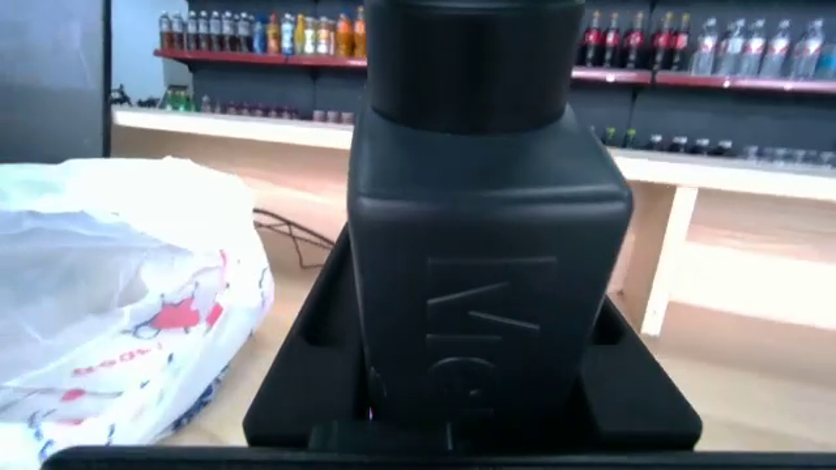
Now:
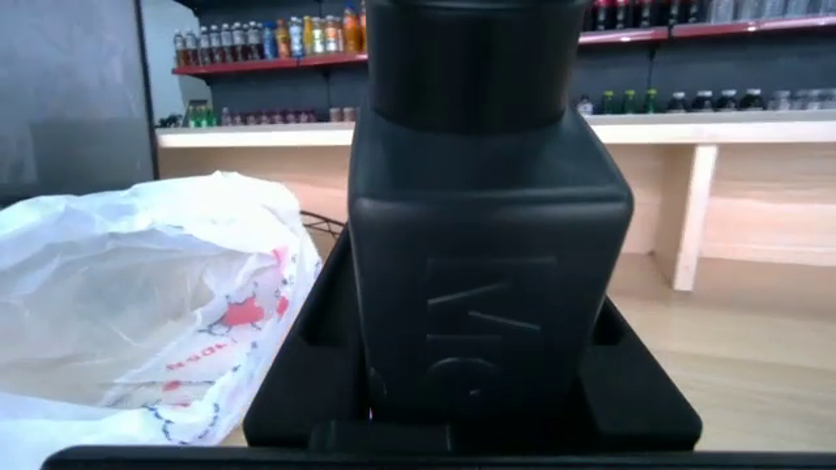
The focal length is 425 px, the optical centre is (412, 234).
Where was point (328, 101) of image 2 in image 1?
[313, 101]
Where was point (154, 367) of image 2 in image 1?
[59, 370]
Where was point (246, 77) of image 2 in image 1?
[231, 68]
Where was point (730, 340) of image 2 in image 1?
[695, 393]
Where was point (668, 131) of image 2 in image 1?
[649, 169]
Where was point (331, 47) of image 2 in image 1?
[321, 49]
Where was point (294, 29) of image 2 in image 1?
[286, 26]
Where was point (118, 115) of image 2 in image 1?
[70, 84]
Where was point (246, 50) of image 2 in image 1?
[234, 40]
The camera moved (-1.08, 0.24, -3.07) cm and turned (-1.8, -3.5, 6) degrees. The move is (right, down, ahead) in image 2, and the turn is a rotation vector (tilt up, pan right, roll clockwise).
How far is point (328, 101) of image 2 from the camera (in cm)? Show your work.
Same point in image 1: (313, 101)
Lens distortion: small
With the camera's turn undone = (313, 101) rotated by (1.8, 3.5, -6) degrees = (325, 98)
Shift in x = 325 − 328 = -3 px, too small to triangulate
Depth by eye ≈ 220.3 cm
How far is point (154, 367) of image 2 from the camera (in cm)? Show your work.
Same point in image 1: (59, 370)
Lens distortion: small
With the camera's turn undone = (59, 370) rotated by (1.8, 3.5, -6) degrees = (118, 382)
Shift in x = 118 − 154 = -36 px
Pixels from centre = 118 − 412 = -294 px
Depth = (focal length × move right − pixels from centre × move ahead) ÷ shift = (425 × (-1.08) − (-294) × (-3.07)) ÷ (-36) = (-459 − 902.58) ÷ (-36) = -1361.58 ÷ (-36) = 37.8 cm
